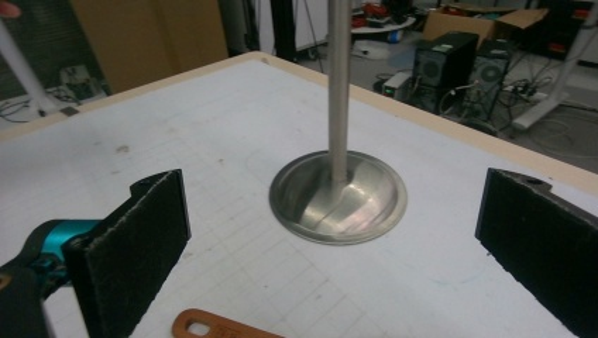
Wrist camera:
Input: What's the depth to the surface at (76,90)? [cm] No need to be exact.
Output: 199 centimetres
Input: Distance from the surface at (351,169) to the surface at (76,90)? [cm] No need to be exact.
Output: 228 centimetres
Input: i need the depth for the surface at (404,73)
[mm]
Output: 1841 millimetres
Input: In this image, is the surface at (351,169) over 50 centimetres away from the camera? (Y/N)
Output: N
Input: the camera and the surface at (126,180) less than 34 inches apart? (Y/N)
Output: Y
